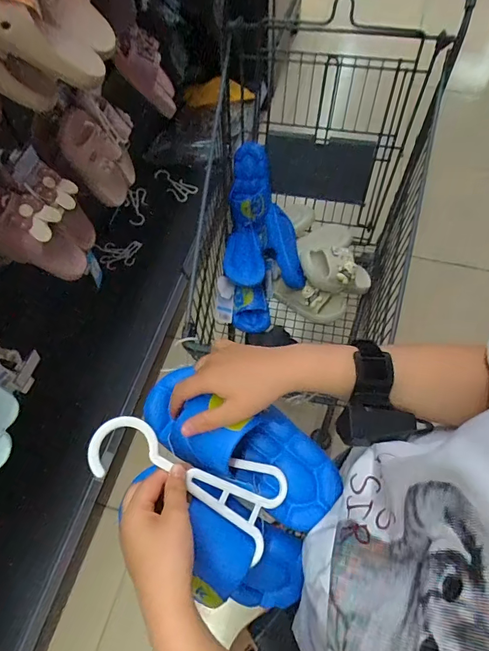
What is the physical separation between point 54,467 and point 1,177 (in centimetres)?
80.3

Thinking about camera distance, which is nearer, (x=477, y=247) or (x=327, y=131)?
(x=327, y=131)

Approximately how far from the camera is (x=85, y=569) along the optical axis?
1236 mm

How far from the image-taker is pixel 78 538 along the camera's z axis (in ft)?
3.862

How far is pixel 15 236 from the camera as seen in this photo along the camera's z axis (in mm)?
791

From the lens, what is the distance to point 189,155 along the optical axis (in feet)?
5.637

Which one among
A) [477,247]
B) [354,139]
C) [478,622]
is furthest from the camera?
[477,247]

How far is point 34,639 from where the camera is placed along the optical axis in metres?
1.049

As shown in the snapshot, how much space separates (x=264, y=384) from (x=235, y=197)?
0.754m

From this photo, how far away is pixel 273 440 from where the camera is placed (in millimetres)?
439

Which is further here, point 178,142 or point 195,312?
point 178,142

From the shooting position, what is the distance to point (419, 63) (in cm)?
84.9

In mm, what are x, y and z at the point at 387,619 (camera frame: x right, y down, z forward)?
(86, 177, 240)

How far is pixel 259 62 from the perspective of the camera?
0.921 meters

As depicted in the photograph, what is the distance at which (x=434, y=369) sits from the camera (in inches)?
15.04

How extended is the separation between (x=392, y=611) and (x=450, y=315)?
1.893 meters

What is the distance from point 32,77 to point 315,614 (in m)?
0.774

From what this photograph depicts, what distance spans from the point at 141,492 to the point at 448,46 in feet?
3.345

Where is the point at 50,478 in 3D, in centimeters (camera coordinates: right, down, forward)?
(-55.9, 44.2, 115.0)

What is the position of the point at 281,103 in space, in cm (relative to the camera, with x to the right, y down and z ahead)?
(9.5, -56.6, 101.6)

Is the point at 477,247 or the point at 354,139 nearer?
the point at 354,139

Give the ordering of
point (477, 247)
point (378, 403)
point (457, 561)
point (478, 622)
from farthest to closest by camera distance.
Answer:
point (477, 247)
point (378, 403)
point (457, 561)
point (478, 622)

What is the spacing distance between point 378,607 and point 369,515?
76 millimetres
